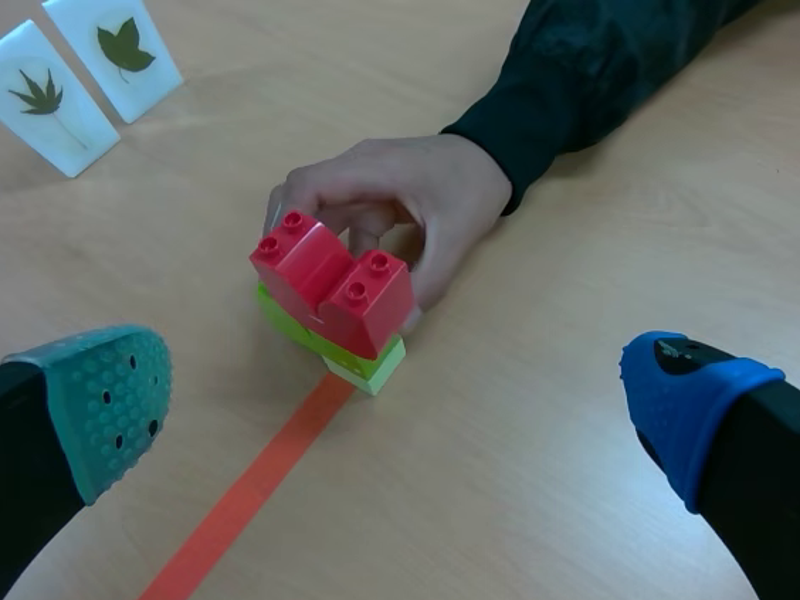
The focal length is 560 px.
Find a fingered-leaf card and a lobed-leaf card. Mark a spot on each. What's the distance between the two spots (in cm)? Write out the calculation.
Fingered-leaf card: pixel (48, 97), depth ≈ 37.7 cm
Lobed-leaf card: pixel (124, 47), depth ≈ 40.6 cm
Offset in the image plane ≈ 6.1 cm
Depth offset = 40.6 - 37.7 = 2.9 cm
Total distance = sqrt(offset in the image plane^2 + depth offset^2) = sqrt(6.1^2 + 2.9^2) = 6.8 cm
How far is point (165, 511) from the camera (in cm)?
29.4
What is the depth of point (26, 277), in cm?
37.7
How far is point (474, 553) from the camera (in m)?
0.274
